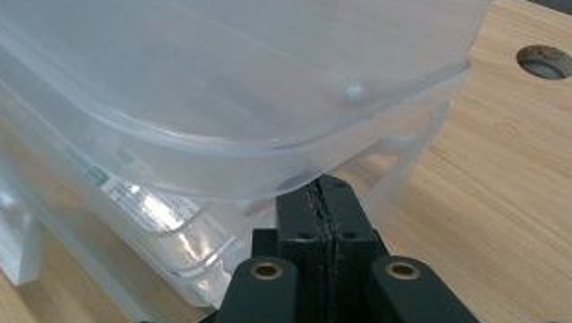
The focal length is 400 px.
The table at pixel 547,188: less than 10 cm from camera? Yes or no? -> No
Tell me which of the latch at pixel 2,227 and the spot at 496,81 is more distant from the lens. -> spot at 496,81
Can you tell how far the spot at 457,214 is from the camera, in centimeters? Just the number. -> 27.9
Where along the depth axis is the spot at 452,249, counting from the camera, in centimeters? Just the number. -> 26.3
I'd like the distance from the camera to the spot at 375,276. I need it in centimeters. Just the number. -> 7.1
